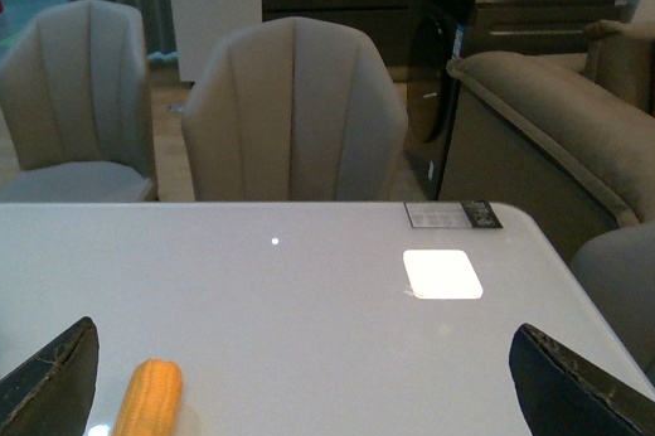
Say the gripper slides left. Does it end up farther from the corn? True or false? false
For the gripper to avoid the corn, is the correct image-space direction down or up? up
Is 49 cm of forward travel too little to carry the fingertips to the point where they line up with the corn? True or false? false
